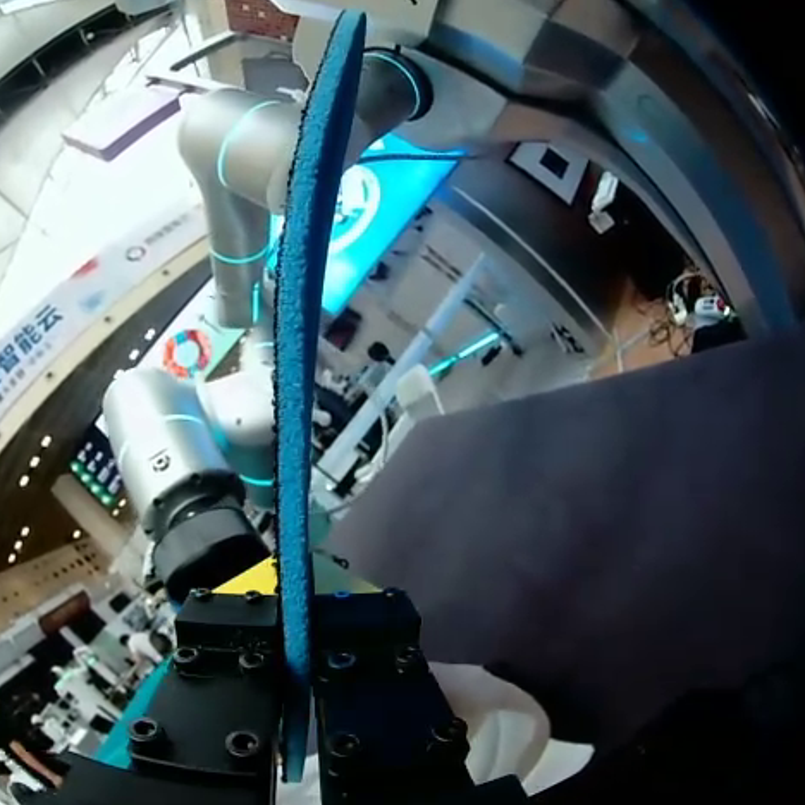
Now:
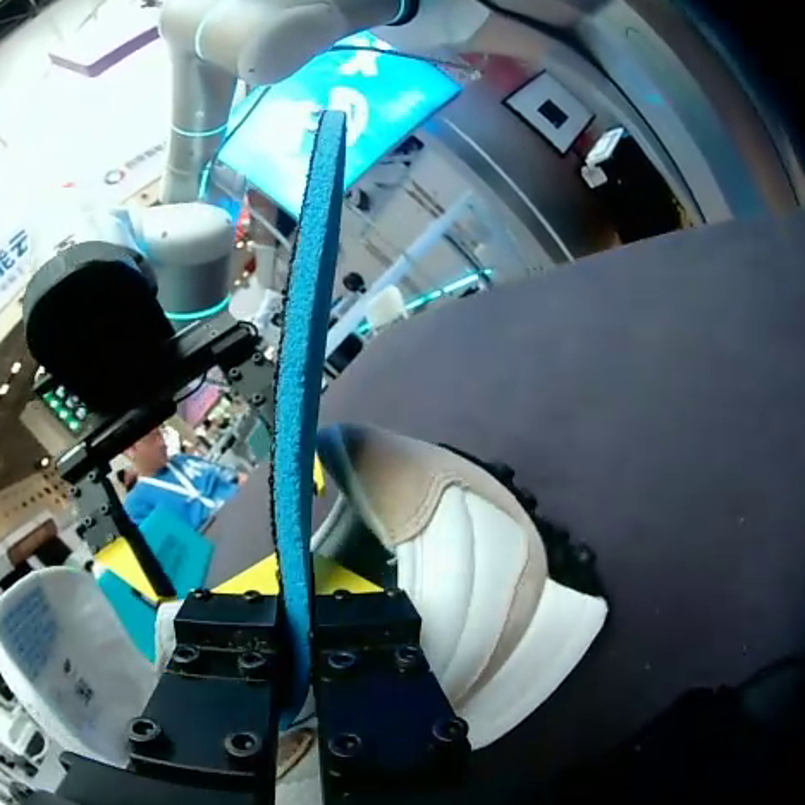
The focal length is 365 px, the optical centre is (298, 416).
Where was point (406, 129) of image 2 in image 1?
[419, 203]
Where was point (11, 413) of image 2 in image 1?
[42, 485]
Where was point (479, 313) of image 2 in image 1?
[511, 428]
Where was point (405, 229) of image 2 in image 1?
[425, 296]
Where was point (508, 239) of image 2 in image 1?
[524, 298]
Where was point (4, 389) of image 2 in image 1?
[34, 462]
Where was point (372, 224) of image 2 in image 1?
[391, 293]
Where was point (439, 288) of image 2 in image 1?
[463, 348]
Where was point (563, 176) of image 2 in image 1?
[571, 226]
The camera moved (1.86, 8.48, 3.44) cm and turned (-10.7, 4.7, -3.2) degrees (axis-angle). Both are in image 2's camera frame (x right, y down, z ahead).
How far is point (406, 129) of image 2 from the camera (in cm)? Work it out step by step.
In image 1: (419, 203)
Lens distortion: too large to triangulate
Depth by eye ≈ 110.7 cm
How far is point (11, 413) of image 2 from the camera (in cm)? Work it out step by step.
In image 1: (42, 485)
Lens distortion: too large to triangulate
Depth by eye ≈ 570.1 cm
